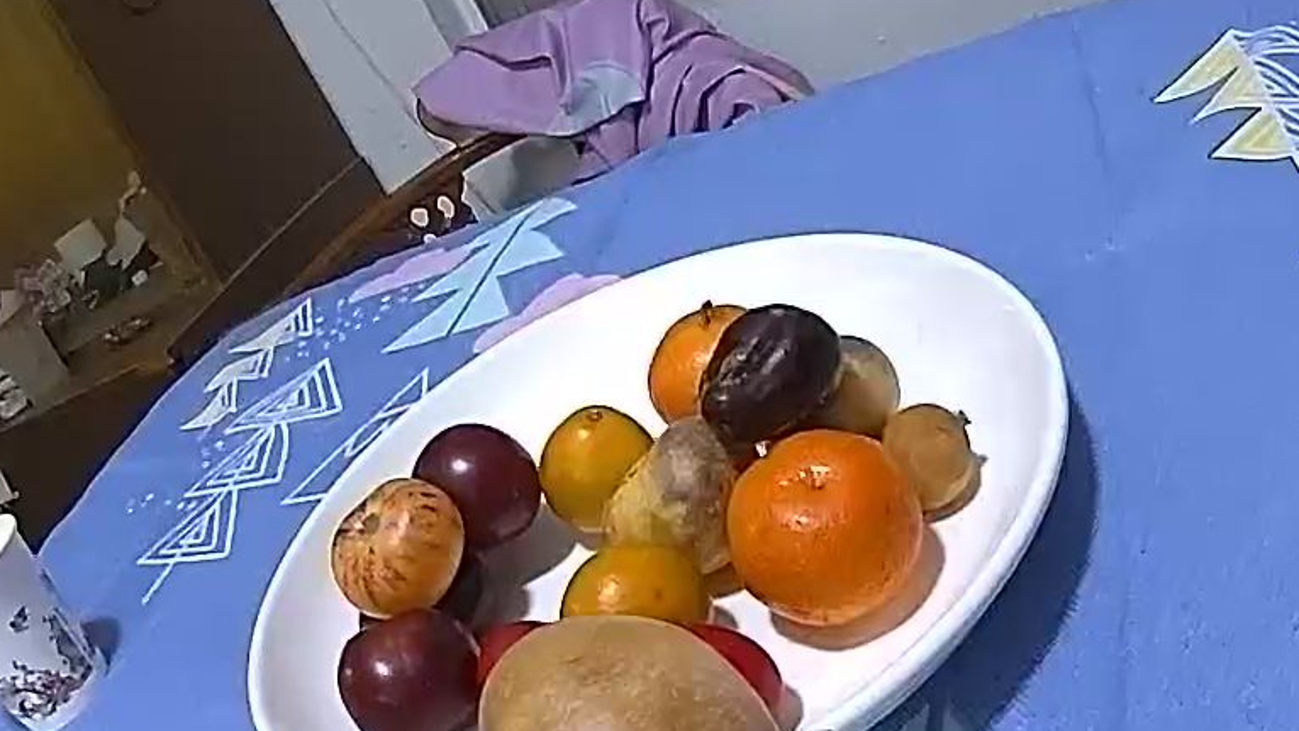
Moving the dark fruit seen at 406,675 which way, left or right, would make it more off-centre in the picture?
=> left
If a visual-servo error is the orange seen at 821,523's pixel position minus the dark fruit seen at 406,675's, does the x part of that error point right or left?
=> right
